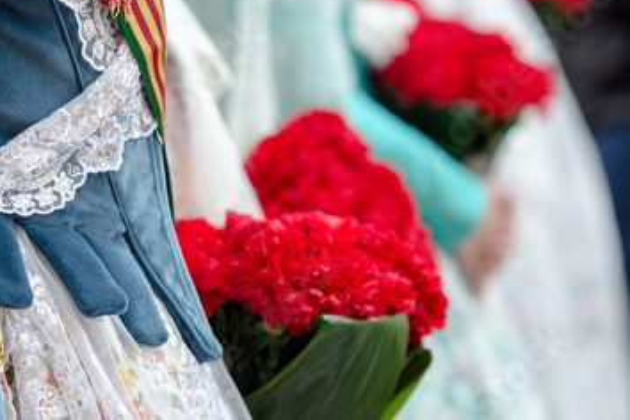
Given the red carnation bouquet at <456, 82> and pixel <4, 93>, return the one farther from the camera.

The red carnation bouquet at <456, 82> is the more distant one.

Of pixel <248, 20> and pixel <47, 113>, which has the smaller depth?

It's pixel <47, 113>.

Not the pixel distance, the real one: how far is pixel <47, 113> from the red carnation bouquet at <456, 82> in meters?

They're about 0.94 m apart.

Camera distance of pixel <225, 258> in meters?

Approximately 1.72 m.

